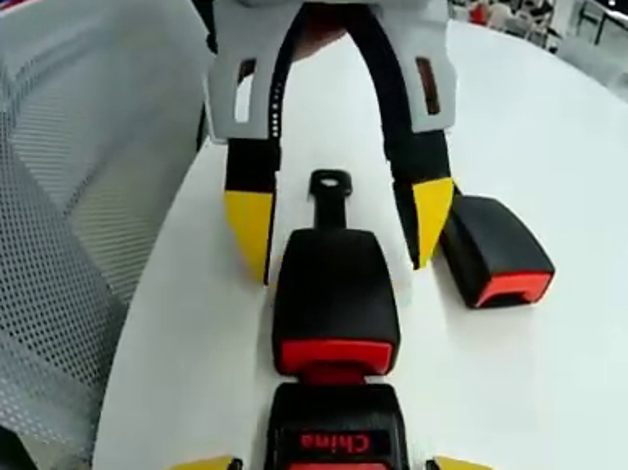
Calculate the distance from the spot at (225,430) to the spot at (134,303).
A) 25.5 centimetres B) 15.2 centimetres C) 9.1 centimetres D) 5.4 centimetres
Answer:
C)
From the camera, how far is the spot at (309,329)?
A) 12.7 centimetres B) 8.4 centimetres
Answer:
A)
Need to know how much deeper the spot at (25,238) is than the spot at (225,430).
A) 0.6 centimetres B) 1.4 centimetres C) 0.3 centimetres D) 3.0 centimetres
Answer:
D)
